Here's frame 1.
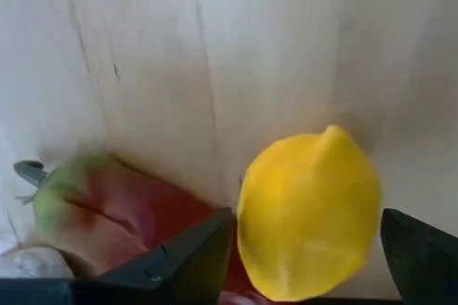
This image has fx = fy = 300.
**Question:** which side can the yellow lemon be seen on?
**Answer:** right

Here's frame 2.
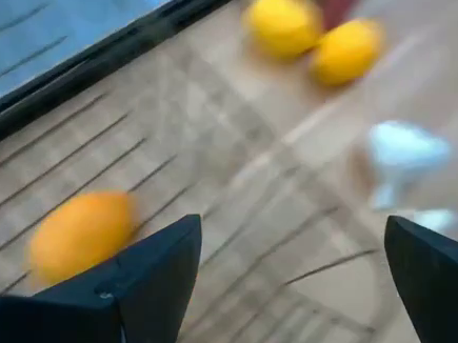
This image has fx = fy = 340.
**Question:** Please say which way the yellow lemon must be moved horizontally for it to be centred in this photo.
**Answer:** left

